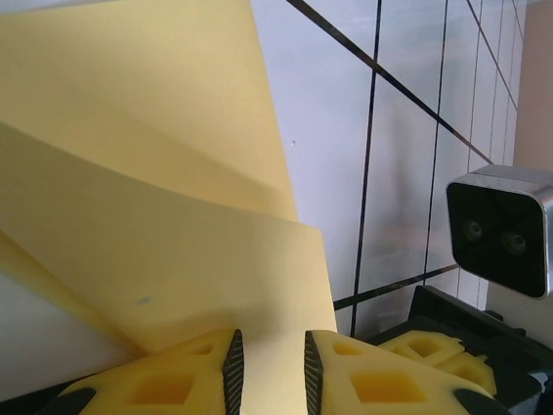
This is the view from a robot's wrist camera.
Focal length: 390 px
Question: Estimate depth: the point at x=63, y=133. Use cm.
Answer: 6.9 centimetres.

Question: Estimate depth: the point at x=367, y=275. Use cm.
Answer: 17.5 centimetres.

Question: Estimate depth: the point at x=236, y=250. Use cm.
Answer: 9.7 centimetres.

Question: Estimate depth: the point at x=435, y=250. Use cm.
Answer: 26.2 centimetres.

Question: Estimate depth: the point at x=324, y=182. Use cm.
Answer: 13.9 centimetres.

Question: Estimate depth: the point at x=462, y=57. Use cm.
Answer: 28.6 centimetres.

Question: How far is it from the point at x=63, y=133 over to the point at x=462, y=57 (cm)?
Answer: 29.6 centimetres.

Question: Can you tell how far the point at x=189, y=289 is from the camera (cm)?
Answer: 8.6 centimetres.

